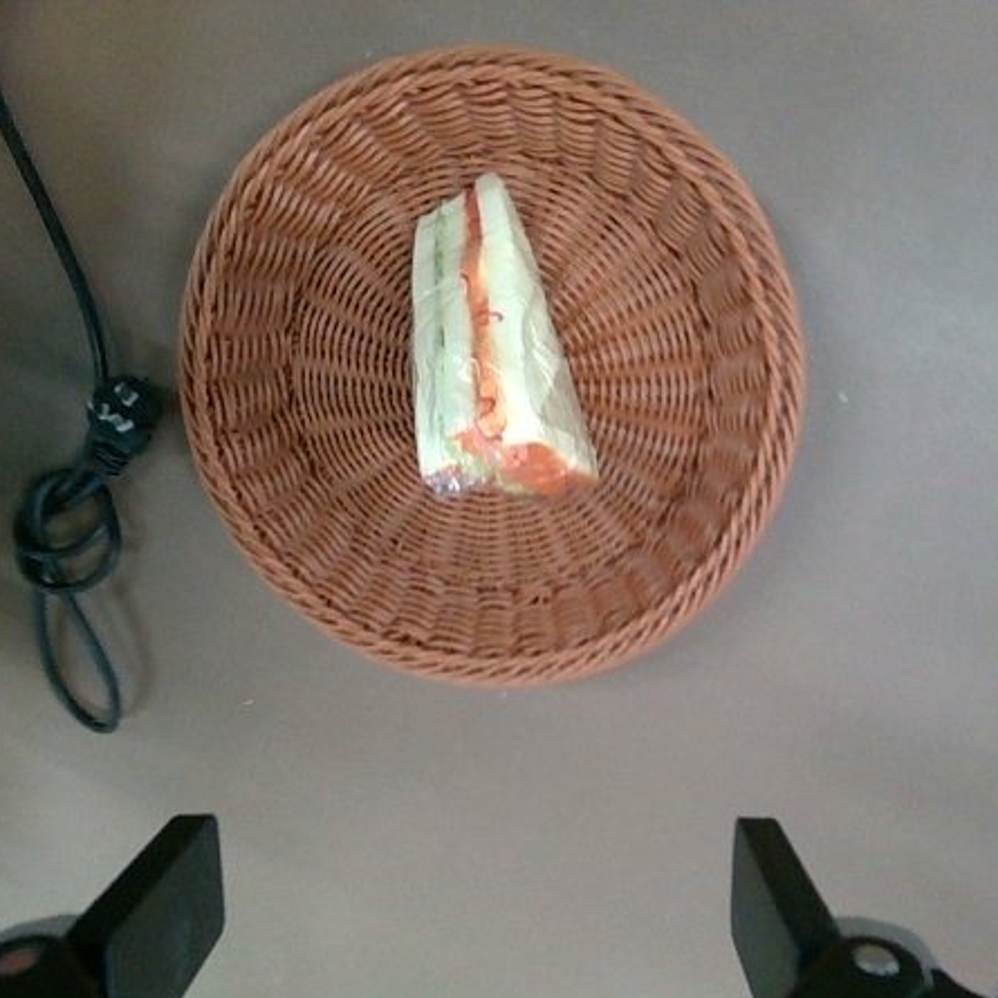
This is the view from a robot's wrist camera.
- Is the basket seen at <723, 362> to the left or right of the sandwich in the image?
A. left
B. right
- B. right
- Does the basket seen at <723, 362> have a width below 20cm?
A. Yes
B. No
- B. No
